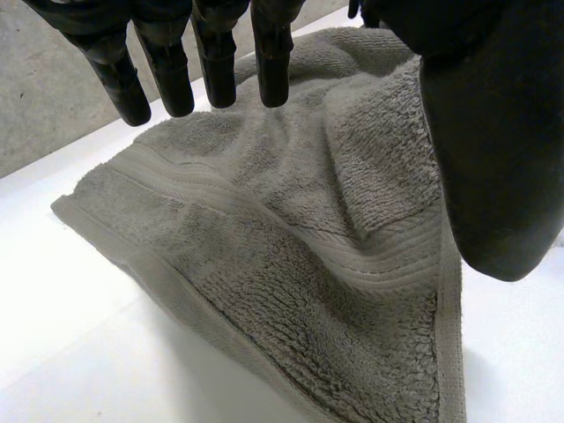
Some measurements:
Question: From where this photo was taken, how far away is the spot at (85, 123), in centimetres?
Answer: 63.5

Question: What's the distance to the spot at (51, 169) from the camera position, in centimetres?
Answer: 53.6

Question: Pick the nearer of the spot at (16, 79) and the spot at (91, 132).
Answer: spot at (16, 79)

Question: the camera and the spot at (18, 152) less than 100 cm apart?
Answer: yes

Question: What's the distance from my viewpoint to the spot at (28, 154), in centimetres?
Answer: 60.0

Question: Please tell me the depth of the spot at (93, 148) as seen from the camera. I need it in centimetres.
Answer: 56.3

